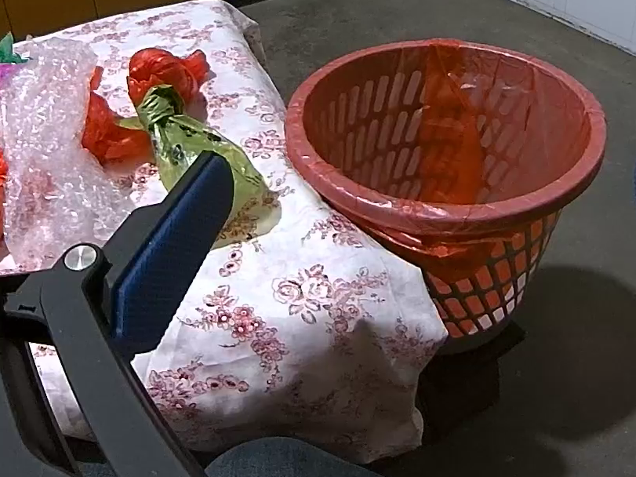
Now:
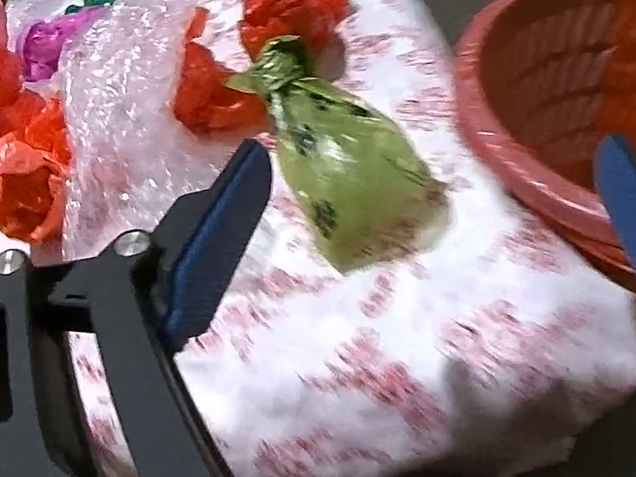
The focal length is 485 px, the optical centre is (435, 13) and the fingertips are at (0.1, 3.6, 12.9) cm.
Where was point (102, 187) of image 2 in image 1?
[32, 190]
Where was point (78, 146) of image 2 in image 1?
[13, 160]
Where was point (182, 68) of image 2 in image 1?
[87, 110]
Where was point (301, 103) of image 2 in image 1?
[174, 132]
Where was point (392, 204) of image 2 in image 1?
[239, 205]
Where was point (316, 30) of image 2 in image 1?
[184, 87]
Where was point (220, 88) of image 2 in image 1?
[114, 127]
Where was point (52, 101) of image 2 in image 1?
out of view
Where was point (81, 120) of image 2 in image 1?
[14, 141]
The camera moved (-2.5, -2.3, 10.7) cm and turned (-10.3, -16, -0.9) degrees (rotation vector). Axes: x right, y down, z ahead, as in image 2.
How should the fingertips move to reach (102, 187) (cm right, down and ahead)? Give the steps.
In image 1: (32, 190)
Lens distortion: too large to triangulate
Depth ≈ 18.2 cm
Right of the camera ≈ -16.1 cm
Down from the camera ≈ 8.4 cm
From the fingertips = (right, down, depth) - fingertips = (-16.1, 8.4, 18.2) - (0.1, 3.6, 12.9) = (-16.2, 4.8, 5.3) cm
Between the fingers? no
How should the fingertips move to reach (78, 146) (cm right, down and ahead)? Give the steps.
In image 1: (13, 160)
Lens distortion: too large to triangulate
Depth ≈ 19.1 cm
Right of the camera ≈ -18.2 cm
Down from the camera ≈ 6.8 cm
From the fingertips = (right, down, depth) - fingertips = (-18.2, 6.8, 19.1) - (0.1, 3.6, 12.9) = (-18.3, 3.2, 6.2) cm
Between the fingers? no
